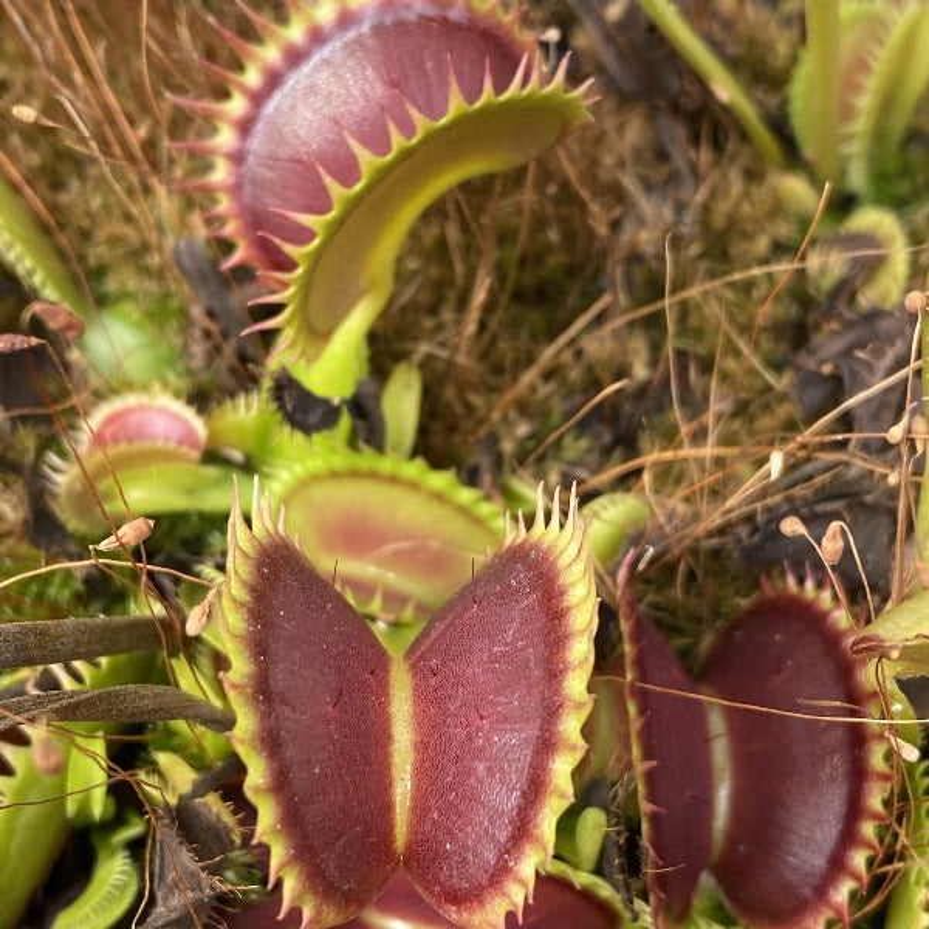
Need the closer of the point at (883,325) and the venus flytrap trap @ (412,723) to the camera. The venus flytrap trap @ (412,723)
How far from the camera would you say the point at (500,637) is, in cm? 11.5 cm
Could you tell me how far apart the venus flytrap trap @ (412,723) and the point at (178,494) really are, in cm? 3.5 cm
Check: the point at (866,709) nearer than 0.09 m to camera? No
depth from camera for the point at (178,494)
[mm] 141 mm
